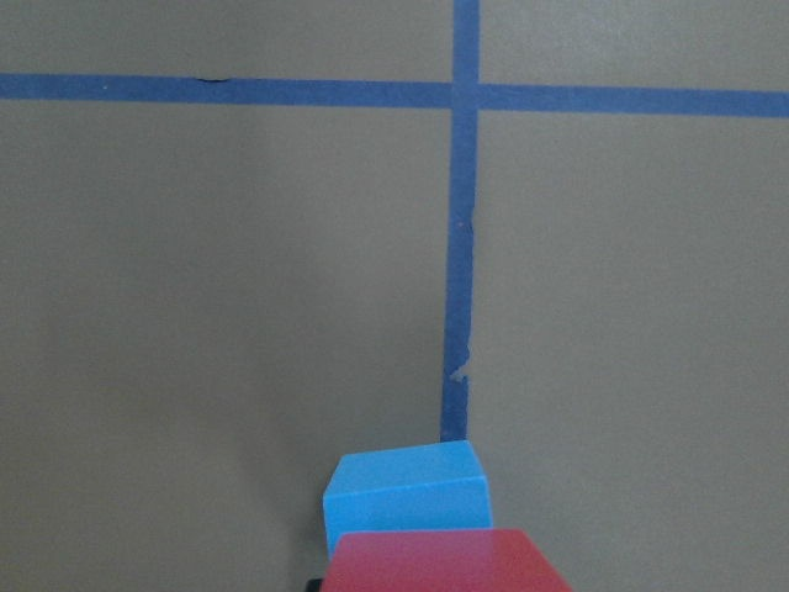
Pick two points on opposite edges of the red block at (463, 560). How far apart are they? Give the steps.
True span ≈ 5.2 cm
Opposite edges: (332, 560), (547, 560)
Span in pixels = 547 − 332 = 215 px
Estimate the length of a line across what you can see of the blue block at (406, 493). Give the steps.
True span ≈ 4.8 cm
Opposite edges: (324, 509), (486, 479)
Span in pixels = √((486 − 324)² + (509 − 479)²) = 165 px
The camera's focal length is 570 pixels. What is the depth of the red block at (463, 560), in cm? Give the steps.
Depth = focal length × true span ÷ span in pixels = 570 × 5.2 ÷ 215 = 13.8 cm
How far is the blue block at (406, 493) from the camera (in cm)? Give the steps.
Depth = focal length × true span ÷ span in pixels = 570 × 4.8 ÷ 165 = 16.6 cm
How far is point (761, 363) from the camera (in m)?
0.215
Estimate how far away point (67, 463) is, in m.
0.218
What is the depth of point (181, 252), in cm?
21.8
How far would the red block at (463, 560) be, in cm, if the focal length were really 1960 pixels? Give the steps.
Depth = focal length × true span ÷ span in pixels = 1960 × 5.2 ÷ 215 = 47.4 cm
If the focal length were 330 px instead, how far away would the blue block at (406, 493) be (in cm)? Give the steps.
Depth = focal length × true span ÷ span in pixels = 330 × 4.8 ÷ 165 = 9.6 cm
